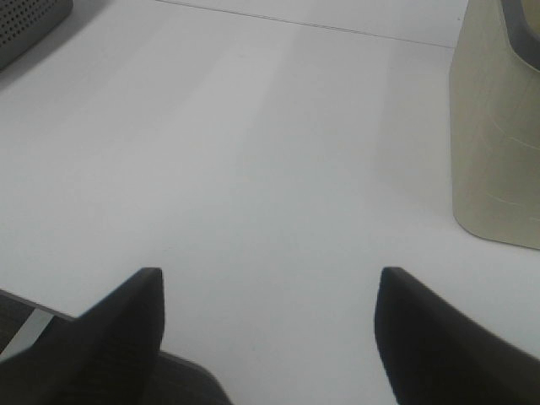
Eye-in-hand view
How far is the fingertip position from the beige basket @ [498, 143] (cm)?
About 30.1 cm.
